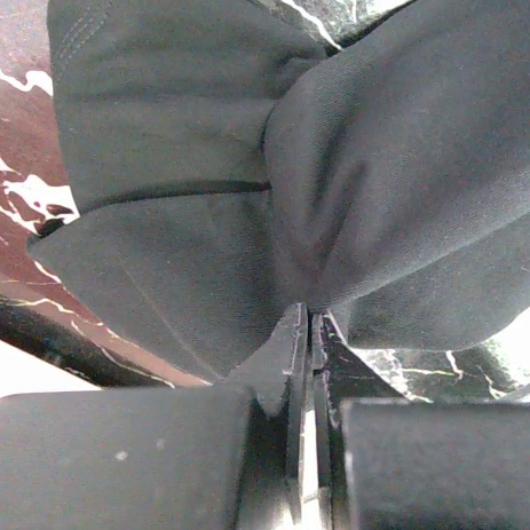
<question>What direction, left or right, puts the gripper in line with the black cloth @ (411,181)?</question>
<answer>right</answer>
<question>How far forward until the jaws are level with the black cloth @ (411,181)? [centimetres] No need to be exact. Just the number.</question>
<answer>5</answer>
